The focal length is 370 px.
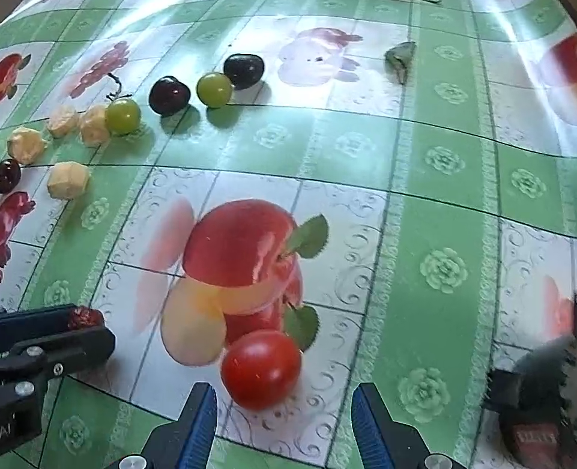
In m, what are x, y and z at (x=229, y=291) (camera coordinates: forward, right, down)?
(0.172, -0.028, 0.027)

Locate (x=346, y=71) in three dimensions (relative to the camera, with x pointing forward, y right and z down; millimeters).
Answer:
(246, 41, -118)

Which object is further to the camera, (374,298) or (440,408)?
(374,298)

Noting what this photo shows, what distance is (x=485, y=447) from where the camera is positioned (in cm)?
12.0

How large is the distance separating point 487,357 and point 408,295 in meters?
0.046

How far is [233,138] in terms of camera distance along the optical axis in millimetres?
224

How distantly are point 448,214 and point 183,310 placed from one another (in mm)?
141

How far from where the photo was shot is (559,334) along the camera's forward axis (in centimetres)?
13.8

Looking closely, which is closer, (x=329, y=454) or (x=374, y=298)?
(x=329, y=454)

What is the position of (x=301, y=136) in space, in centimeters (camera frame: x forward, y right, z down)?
(21.7, 0.8, -5.9)

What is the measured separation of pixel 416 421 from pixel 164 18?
427 mm

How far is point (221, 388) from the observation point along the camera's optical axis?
15.0 centimetres

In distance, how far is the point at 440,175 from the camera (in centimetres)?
19.0

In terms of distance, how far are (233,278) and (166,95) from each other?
5.58 inches

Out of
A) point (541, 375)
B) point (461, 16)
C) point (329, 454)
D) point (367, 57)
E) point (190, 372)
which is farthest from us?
point (461, 16)

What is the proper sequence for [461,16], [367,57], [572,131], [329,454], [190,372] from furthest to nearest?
1. [461,16]
2. [367,57]
3. [572,131]
4. [190,372]
5. [329,454]

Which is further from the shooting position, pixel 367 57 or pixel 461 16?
pixel 461 16

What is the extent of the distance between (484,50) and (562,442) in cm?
28.8

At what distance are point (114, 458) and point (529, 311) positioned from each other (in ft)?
0.690

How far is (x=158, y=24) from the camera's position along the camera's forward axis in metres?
0.339

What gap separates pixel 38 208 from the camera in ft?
0.747

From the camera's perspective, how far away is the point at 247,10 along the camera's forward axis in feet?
1.050

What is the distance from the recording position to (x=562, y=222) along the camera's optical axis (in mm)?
166
